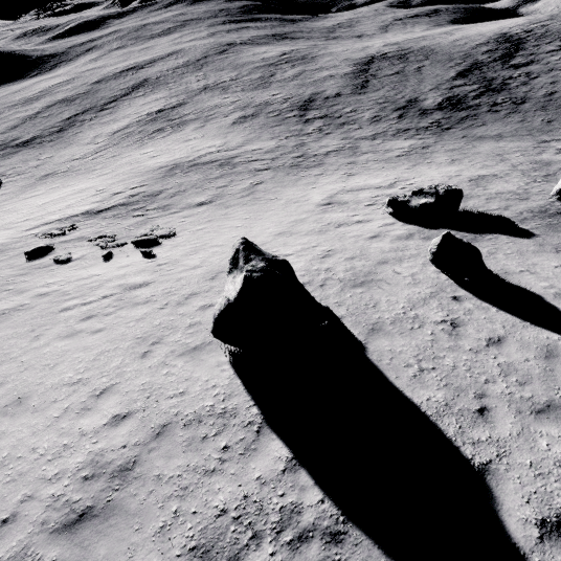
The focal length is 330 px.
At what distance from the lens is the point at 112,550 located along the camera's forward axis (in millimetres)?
5474

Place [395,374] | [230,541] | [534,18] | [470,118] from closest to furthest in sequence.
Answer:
[230,541] < [395,374] < [470,118] < [534,18]

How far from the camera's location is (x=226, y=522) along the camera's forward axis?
565 centimetres

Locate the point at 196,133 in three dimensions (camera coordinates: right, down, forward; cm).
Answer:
(-970, -1693, 3862)

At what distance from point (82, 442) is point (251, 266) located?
17.3ft

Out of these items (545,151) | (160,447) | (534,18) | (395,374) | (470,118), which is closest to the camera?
(160,447)

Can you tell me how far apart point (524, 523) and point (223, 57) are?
80.9 meters

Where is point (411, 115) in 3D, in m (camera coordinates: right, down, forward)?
(13.42, -16.84, 34.27)

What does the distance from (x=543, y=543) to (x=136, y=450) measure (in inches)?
283

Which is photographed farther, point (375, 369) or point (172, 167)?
point (172, 167)

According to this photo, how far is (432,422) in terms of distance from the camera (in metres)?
6.80

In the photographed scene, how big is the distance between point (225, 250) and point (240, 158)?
16.5 meters

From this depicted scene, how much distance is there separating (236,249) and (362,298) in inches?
173

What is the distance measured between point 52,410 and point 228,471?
4.68 m

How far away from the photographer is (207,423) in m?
7.19

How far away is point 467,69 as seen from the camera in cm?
4121

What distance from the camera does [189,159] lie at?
30004mm

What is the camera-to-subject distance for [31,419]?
25.4ft

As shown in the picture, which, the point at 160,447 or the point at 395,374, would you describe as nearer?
the point at 160,447

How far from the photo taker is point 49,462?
22.3 feet

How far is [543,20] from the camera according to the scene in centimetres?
5026

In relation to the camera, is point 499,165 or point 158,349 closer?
point 158,349

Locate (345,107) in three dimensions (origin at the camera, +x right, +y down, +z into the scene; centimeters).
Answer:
(741, -1961, 3800)
